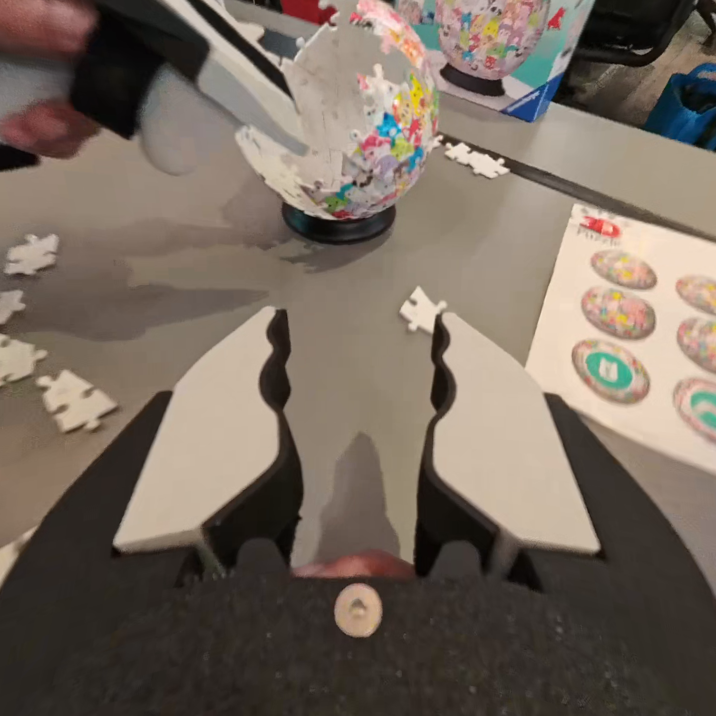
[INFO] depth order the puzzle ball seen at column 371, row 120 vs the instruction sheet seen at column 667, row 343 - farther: The instruction sheet.
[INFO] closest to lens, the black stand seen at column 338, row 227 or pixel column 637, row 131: The black stand seen at column 338, row 227.
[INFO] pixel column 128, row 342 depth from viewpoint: 22.8 centimetres.
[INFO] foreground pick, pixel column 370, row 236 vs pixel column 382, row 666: Pixel column 382, row 666.
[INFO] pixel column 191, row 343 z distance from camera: 22.9 centimetres.
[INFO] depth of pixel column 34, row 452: 19.0 centimetres.
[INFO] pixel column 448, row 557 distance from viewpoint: 5.9 centimetres.
